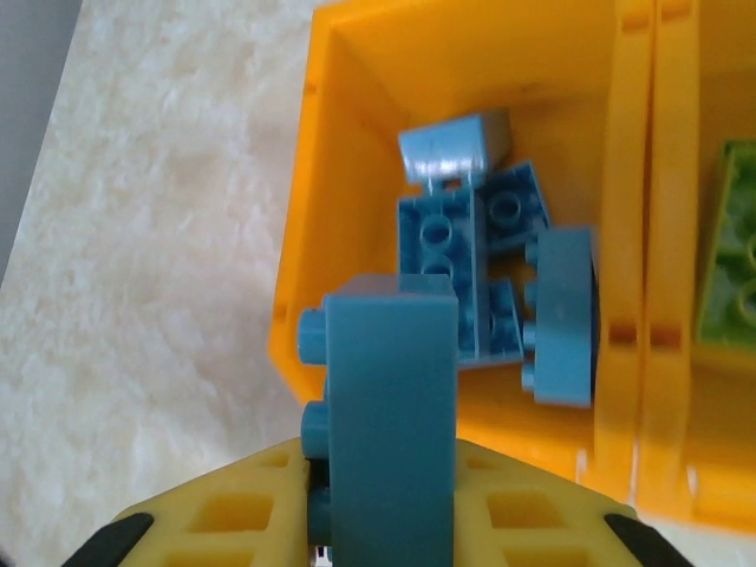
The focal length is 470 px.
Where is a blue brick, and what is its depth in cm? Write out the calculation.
Location: (513, 200)
Opposite edges: (499, 174), (523, 247)
Span in the image = √((523 − 499)² + (247 − 174)²) = 77 px
Real span ≈ 3.4 cm
Depth = focal length × real span ÷ span in the image = 470 × 3.4 ÷ 77 = 20.8 cm
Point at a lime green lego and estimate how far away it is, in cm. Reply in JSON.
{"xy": [728, 300], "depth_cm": 14.5}
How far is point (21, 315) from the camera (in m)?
0.406
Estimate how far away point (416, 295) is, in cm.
6.7
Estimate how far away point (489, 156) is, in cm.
17.1
